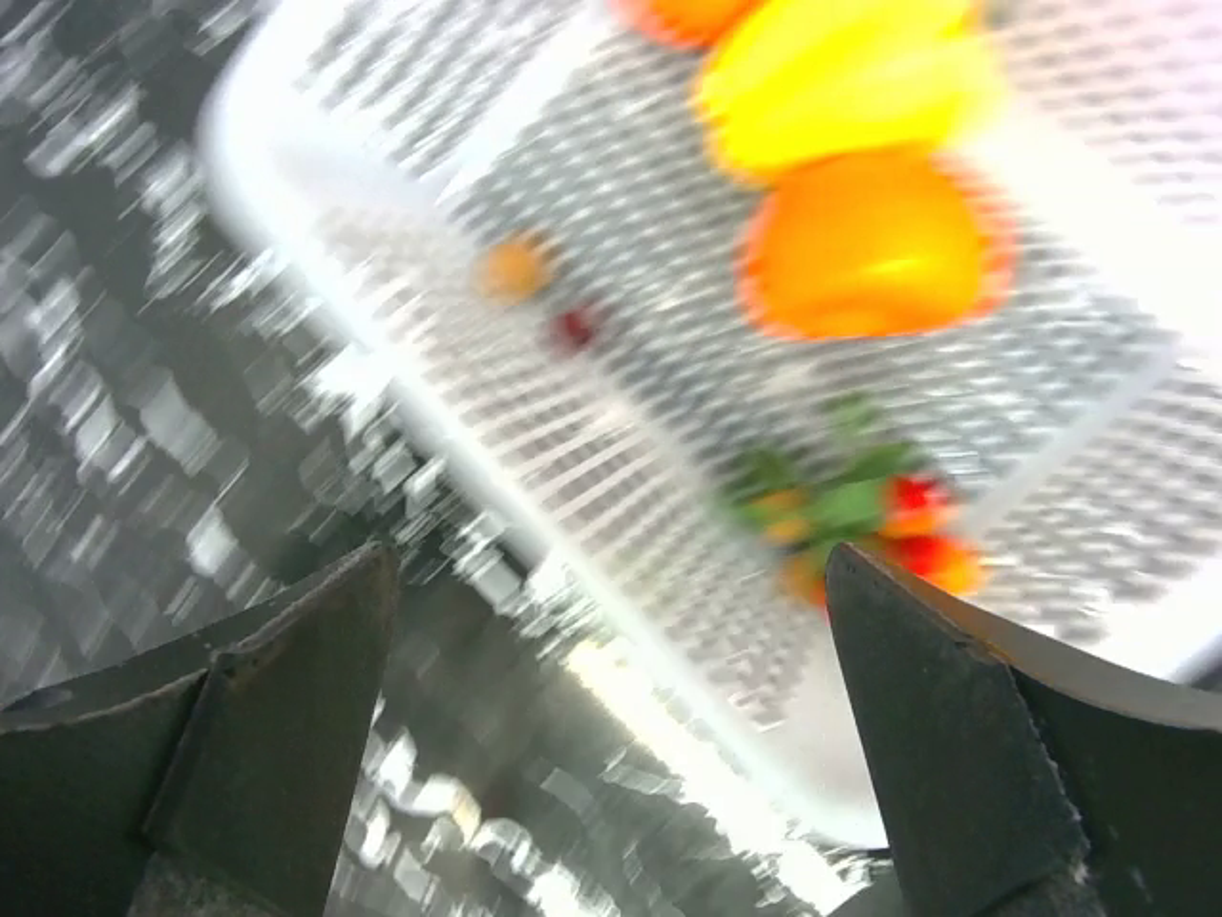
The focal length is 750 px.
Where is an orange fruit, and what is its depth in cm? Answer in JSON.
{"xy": [875, 243], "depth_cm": 24.5}
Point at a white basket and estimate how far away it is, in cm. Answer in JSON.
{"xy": [388, 134], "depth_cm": 31.5}
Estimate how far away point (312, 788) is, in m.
0.108
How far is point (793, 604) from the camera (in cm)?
31.0
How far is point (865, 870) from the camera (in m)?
0.344
